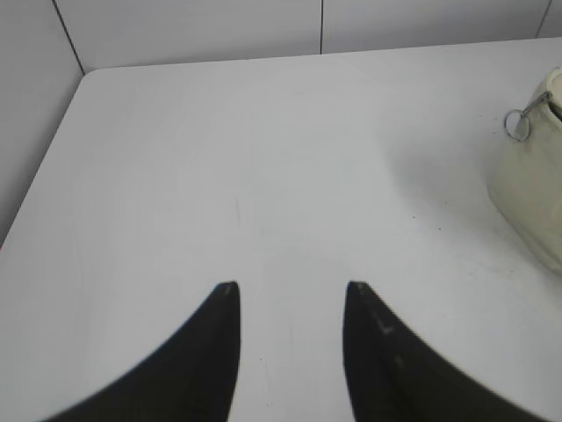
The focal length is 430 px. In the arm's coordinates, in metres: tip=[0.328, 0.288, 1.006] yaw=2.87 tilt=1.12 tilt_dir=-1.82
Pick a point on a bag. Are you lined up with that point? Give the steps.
Bag: pixel (531, 179)
Where the gripper would land if lowered vertically: below the picture
Error right in the picture ~ 0.214 m
Error up in the picture ~ 0.225 m
Picture right, in the arm's axes = (cos(yaw), sin(yaw)) = (cos(2.87), sin(2.87)) = (-0.963, 0.268)
Picture up, in the arm's axes = (-sin(yaw), cos(yaw)) = (-0.268, -0.963)
Move = error right * picture right + error up * picture up = 0.214 * (-0.963, 0.268) + 0.225 * (-0.268, -0.963) = (-0.266, -0.159) m
Target = tip + move = (0.328, 0.288) + (-0.266, -0.159) = (0.062, 0.129) m
Length of the move = sqrt((-0.266)**2 + (-0.159)**2) = 0.310 m
Lined up (within 0.02 m)? 0.310 >= 0.02, so no
